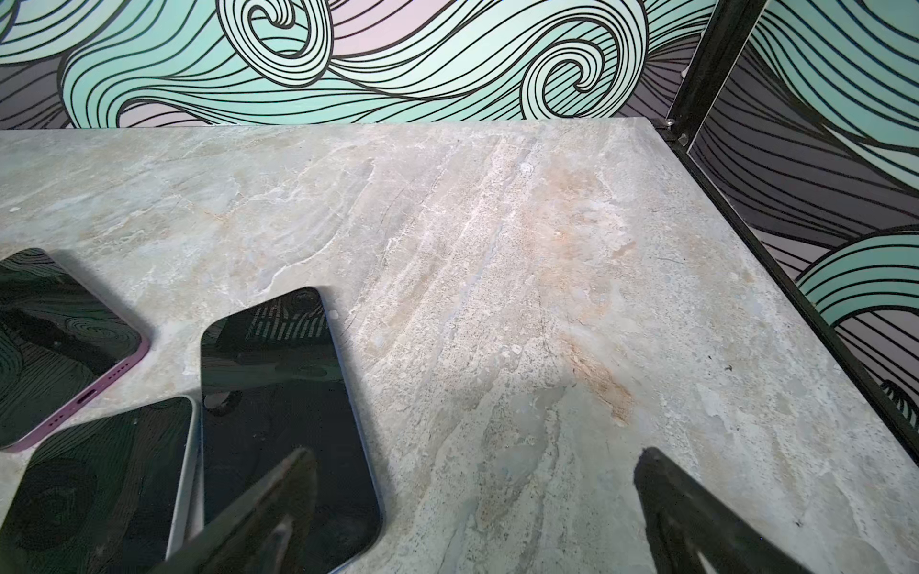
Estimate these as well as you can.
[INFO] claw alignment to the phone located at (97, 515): Left 0.16 m; down 0.06 m
